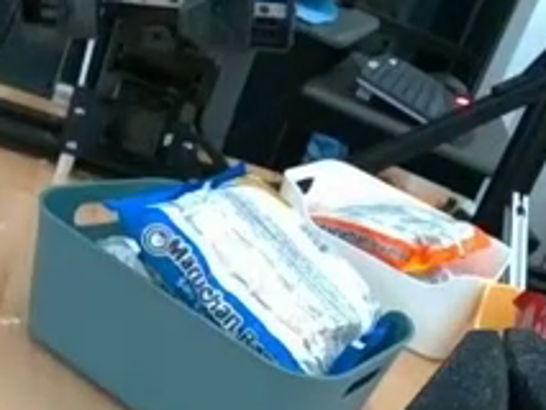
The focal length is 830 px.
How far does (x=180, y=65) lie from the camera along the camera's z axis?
73.6 cm

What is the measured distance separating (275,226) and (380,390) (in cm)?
19.0

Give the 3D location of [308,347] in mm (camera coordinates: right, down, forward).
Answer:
(20, 72, 424)

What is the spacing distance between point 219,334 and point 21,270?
8.20 inches

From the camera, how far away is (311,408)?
418mm

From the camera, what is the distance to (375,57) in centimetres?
140.1

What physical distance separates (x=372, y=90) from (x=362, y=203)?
0.549 meters

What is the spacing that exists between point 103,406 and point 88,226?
0.116 meters

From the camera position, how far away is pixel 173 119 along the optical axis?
2.526ft

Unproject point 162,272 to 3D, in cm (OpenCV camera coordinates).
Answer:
(-5.2, 3.4, 42.8)

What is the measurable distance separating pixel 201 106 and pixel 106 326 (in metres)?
0.350

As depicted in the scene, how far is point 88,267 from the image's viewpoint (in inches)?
17.99

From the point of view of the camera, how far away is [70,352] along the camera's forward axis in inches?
18.86

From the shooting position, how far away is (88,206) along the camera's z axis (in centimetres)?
53.0

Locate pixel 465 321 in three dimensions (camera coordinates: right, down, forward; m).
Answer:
(0.153, 0.093, 0.642)

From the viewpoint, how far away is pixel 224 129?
1227 mm

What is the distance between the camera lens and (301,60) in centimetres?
122.2
